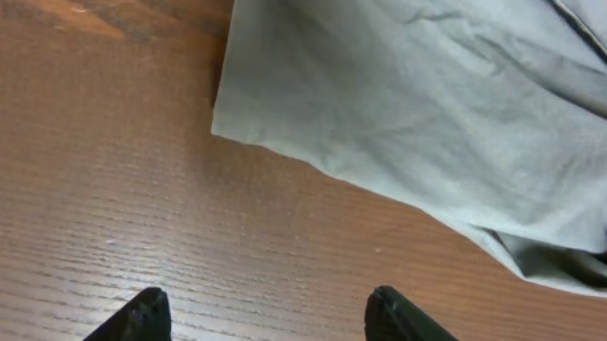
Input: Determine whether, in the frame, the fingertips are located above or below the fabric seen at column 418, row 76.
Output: Below.
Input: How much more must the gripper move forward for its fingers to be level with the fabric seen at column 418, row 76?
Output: 15.8 cm.
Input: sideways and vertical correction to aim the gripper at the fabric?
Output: 8.0 cm to the right, 0.9 cm up.
